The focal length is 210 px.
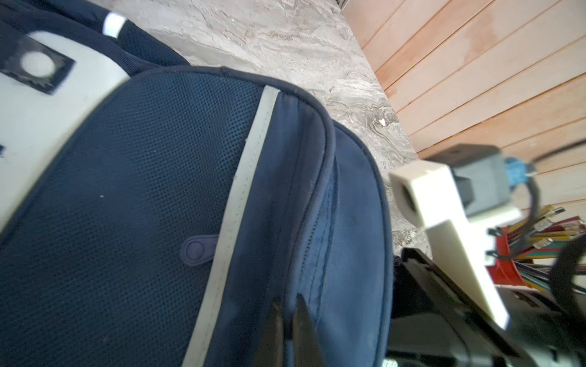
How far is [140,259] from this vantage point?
115 mm

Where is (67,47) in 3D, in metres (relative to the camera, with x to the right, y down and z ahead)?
(-0.161, -0.097, 0.151)

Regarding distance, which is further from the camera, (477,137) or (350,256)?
(477,137)

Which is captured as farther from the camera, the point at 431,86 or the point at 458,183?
the point at 431,86

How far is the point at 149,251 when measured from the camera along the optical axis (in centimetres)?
11.7

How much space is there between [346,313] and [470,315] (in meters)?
0.077

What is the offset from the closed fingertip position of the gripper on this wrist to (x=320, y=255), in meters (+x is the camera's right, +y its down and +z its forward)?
(0.016, -0.022, 0.001)

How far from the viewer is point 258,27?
362mm

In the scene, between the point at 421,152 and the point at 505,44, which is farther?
the point at 421,152

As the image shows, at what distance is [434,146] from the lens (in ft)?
1.771

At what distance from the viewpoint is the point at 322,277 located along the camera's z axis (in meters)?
0.094

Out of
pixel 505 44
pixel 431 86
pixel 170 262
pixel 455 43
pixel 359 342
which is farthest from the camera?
pixel 431 86

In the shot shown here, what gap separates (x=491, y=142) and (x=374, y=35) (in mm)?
374

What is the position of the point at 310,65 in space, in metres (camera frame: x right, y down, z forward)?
(0.045, -0.224, 0.401)

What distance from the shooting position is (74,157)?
12.3 centimetres

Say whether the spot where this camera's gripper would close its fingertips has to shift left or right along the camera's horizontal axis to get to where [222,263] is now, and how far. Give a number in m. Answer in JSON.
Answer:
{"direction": "left", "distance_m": 0.034}

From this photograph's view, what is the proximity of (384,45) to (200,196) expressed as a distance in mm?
633

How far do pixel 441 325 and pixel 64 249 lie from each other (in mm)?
205

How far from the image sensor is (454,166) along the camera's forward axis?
0.340 ft

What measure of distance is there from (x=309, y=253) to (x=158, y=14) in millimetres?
361

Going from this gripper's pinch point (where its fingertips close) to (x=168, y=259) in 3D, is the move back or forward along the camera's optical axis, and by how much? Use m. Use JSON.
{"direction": "forward", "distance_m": 0.022}

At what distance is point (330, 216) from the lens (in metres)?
0.101

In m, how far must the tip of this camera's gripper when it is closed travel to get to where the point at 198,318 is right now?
0.049

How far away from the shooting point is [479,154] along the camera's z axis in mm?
102

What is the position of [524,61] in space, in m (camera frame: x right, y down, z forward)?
(0.446, -0.223, 0.386)

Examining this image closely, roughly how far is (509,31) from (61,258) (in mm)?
681

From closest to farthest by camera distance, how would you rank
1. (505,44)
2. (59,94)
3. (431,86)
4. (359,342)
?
(359,342) → (59,94) → (505,44) → (431,86)
